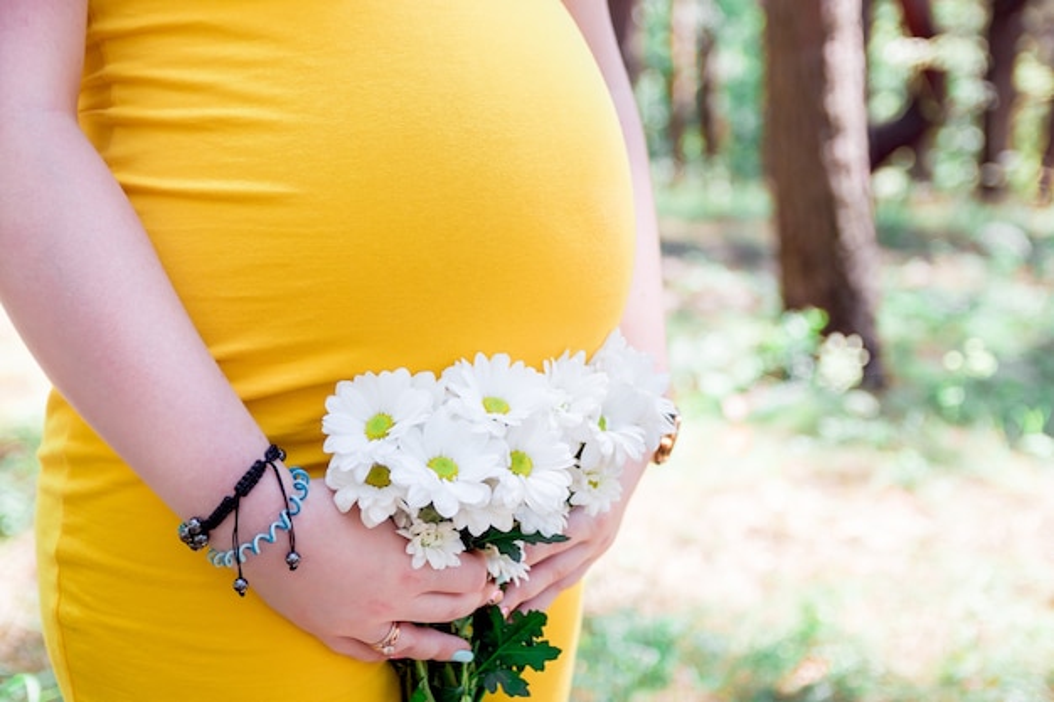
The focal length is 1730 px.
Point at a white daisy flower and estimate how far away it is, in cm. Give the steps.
Position in the image: (536, 475)
Edge pixels: (536, 418), (537, 529)
Span in pixels = sqrt((537 - 536)^2 + (529 - 418)^2) = 111 px
Actual span: about 5.4 cm
Depth = focal length * actual span / span in pixels = 1730 * 5.4 / 111 = 84.2 cm
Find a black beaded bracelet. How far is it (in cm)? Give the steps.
Position in the image: (228, 504)
Edge pixels: (184, 542), (280, 448)
Span in pixels = sqrt((280 - 184)^2 + (542 - 448)^2) = 134 px
Actual span: about 6.2 cm
Depth = focal length * actual span / span in pixels = 1730 * 6.2 / 134 = 80.0 cm
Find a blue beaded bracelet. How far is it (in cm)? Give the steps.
Position in the image: (271, 531)
Edge pixels: (216, 566), (310, 483)
Span in pixels = sqrt((310 - 216)^2 + (566 - 483)^2) = 125 px
Actual span: about 5.8 cm
Depth = focal length * actual span / span in pixels = 1730 * 5.8 / 125 = 80.3 cm
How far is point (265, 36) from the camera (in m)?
0.830
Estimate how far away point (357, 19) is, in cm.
84.5
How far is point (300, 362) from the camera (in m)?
0.838
